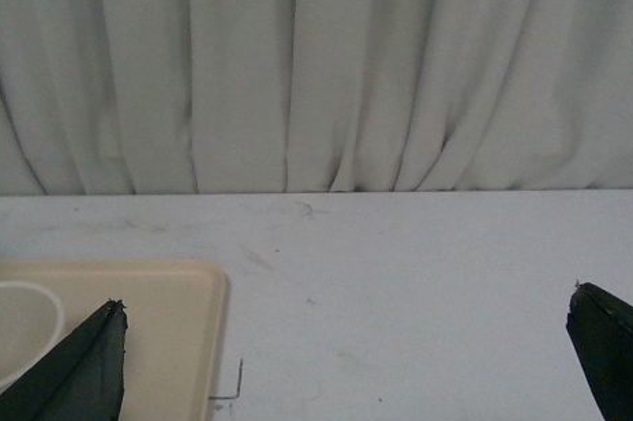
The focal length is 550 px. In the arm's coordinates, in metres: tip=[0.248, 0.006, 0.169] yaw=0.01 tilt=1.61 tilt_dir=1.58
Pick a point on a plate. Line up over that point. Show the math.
Plate: pixel (172, 395)
Where the gripper would land: below the picture
Gap right in the picture ≈ -0.091 m
Gap up in the picture ≈ 0.196 m
Picture right, in the arm's axes = (cos(yaw), sin(yaw)) = (cos(0.01), sin(0.01)) = (1.000, 0.010)
Picture up, in the arm's axes = (-sin(yaw), cos(yaw)) = (-0.010, 1.000)
Move = gap right · picture right + gap up · picture up = -0.091 · (1.000, 0.010) + 0.196 · (-0.010, 1.000) = (-0.093, 0.195) m
Target = tip + move = (0.248, 0.006) + (-0.093, 0.195) = (0.155, 0.201) m
Distance to move = √((-0.093)² + 0.195²) = 0.216 m
Lined up already (within 0.02 m)? 0.216 ≥ 0.02, so no
